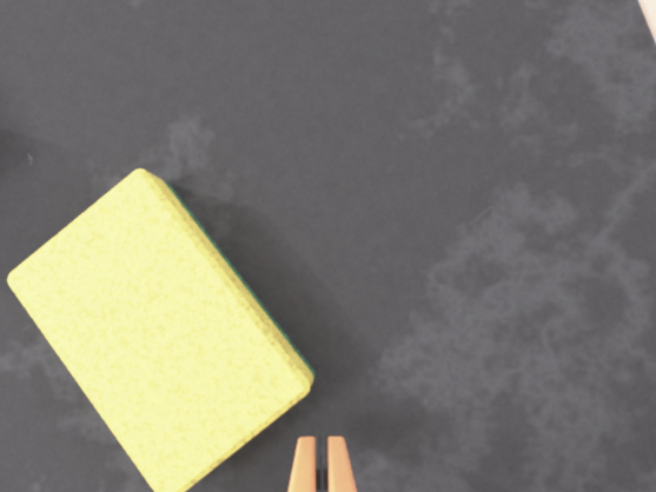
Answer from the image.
How far back from the lens is the sponge located at (161, 332)? Report lengths in cm. A rough figure will do. Answer in JSON.
Answer: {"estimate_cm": 15}
Estimate depth: the surface at (318, 155). Report lengths in cm. A rough figure will do. Answer in JSON.
Answer: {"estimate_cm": 18}
Say the depth of the surface at (512, 192). Report lengths in cm. A rough figure will do. Answer in JSON.
Answer: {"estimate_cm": 18}
What distance separates the surface at (430, 351) from the camera? Report lengths in cm. A rough figure will do. Answer in JSON.
Answer: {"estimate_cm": 17}
Q: distance between the sponge located at (161, 332) and the surface at (369, 165)? Report lengths in cm. A rough figure will do. Answer in JSON.
Answer: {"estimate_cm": 10}
Estimate depth: the surface at (411, 407). Report lengths in cm. A rough figure will do. Answer in JSON.
Answer: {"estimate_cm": 17}
how far is it the surface at (430, 351) to the surface at (411, 407)
Report lengths in cm. A rough figure will do. Answer in JSON.
Answer: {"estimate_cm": 2}
